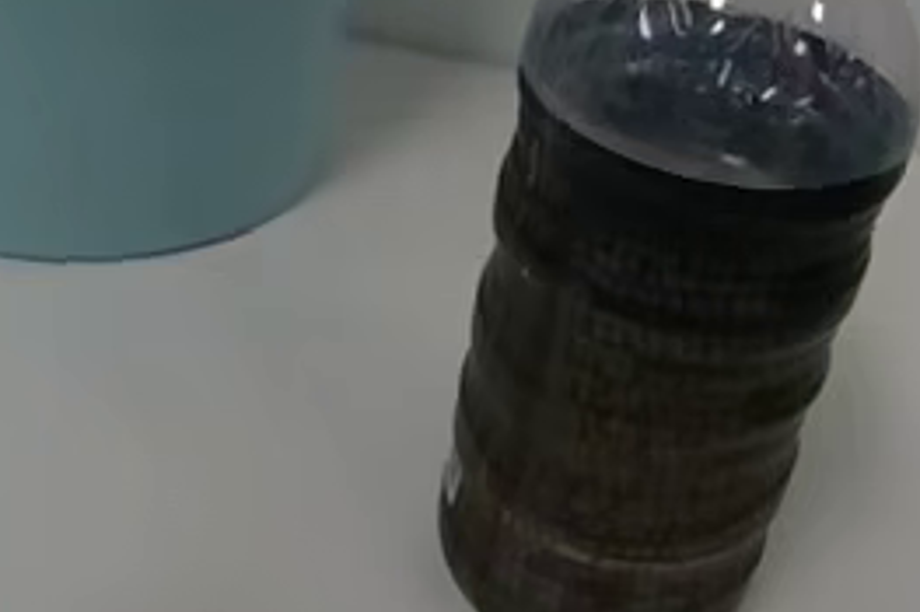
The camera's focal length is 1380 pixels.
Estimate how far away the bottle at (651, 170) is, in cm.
23.5
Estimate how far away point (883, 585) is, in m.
0.311
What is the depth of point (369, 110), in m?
0.465
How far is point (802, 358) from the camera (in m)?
0.240
